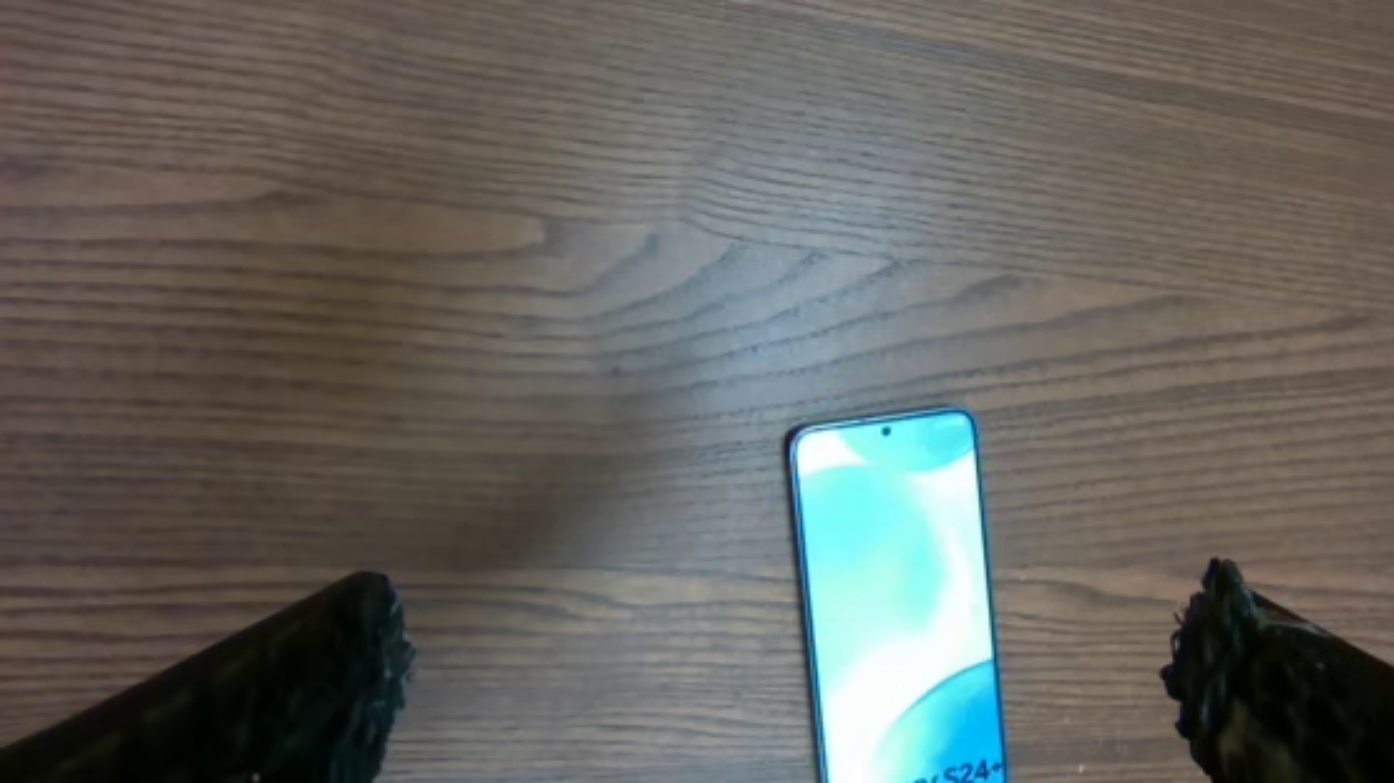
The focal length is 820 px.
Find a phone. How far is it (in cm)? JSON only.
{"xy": [886, 477], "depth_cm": 30.9}
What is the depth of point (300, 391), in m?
0.266
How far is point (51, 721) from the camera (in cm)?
24.8
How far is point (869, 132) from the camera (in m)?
0.319
